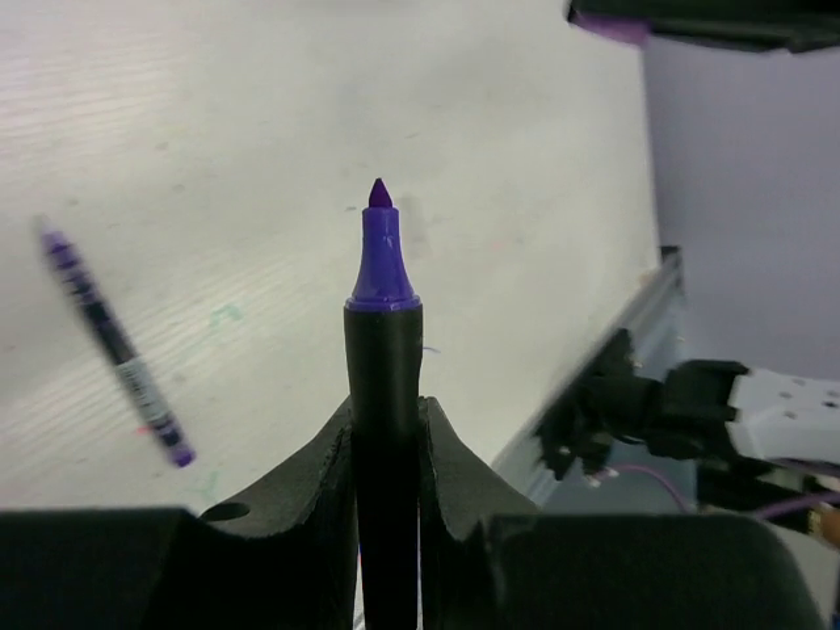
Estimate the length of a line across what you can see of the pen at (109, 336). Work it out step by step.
Real span ≈ 12.1 cm
Edge pixels: (40, 220), (186, 464)
Span in pixels = √((186 - 40)² + (464 - 220)²) = 284 px
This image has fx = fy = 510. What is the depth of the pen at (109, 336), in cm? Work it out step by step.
Distance from the camera = focal length · real span / span in pixels = 510 · 12.1 / 284 = 21.7 cm
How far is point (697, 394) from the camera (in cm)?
45.8
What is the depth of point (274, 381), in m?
0.28
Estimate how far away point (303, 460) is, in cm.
9.5
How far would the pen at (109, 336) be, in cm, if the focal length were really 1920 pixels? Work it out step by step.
Distance from the camera = focal length · real span / span in pixels = 1920 · 12.1 / 284 = 81.8 cm
